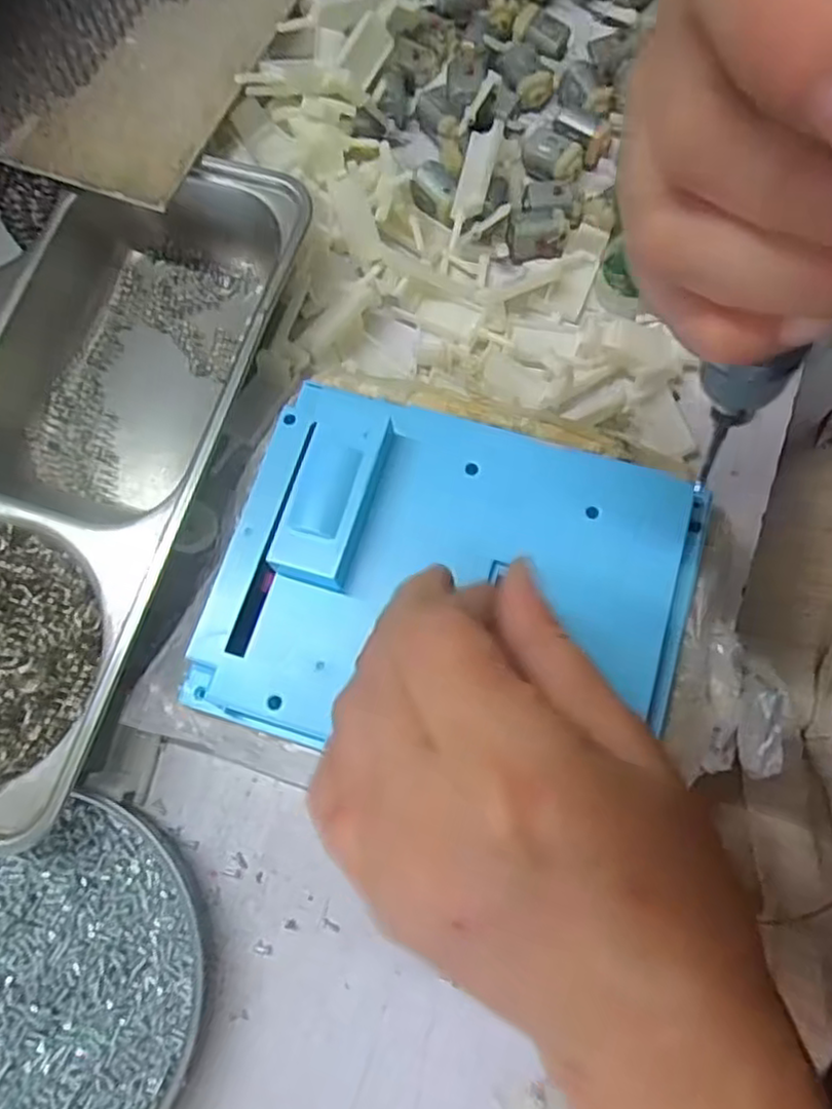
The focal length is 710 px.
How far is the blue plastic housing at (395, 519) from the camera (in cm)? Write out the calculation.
Edge pixels: (227, 544), (678, 656)
True size ≈ 15.7 cm
Size in the image = sqrt((678 - 227)^2 + (656 - 544)^2) = 465 px
Depth = focal length * true size / size in the image = 710 * 15.7 / 465 = 24.0 cm
